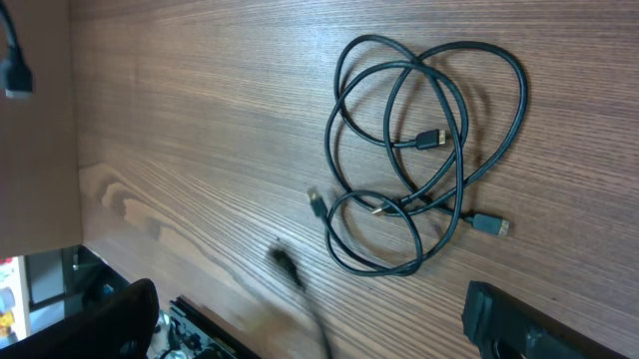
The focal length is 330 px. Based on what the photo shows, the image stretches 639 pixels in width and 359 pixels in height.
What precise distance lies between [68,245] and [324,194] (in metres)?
0.736

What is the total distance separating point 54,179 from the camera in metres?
0.708

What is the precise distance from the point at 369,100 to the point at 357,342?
0.273 metres

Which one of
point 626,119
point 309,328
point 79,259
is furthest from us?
point 79,259

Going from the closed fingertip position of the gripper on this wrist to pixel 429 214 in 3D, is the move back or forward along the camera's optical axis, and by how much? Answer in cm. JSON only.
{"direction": "forward", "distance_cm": 21.0}

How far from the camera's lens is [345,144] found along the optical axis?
344mm

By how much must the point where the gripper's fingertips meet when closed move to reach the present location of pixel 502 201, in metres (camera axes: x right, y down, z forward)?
(0.156, -0.016, 0.174)

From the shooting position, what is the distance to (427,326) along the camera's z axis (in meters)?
0.322

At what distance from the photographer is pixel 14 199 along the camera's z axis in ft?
2.178

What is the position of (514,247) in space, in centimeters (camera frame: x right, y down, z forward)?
(16.6, 5.8, 26.9)

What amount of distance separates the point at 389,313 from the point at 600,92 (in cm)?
26.6

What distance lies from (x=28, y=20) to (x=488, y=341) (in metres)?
0.862

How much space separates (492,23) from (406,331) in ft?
0.979

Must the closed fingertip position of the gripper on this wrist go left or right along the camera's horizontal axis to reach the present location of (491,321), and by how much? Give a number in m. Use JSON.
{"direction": "right", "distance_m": 0.046}

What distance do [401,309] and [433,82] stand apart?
0.227m

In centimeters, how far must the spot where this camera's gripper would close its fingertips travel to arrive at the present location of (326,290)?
30.9

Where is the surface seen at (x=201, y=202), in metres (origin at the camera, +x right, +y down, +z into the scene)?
(-0.177, 0.037, 0.499)

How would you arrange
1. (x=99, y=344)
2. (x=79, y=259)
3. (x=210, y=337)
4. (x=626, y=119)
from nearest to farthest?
(x=99, y=344)
(x=626, y=119)
(x=210, y=337)
(x=79, y=259)

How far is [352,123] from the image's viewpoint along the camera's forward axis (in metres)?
0.335

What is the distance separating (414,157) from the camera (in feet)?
1.001

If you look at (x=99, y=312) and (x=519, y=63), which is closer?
(x=99, y=312)

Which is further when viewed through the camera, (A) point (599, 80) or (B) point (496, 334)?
(A) point (599, 80)

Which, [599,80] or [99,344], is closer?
[99,344]

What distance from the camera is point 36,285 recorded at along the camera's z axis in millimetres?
1821

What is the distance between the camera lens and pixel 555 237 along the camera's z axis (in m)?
0.252

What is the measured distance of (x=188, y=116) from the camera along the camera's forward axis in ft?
1.593

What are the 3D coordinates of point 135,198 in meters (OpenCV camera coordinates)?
(-0.343, 0.038, 0.612)
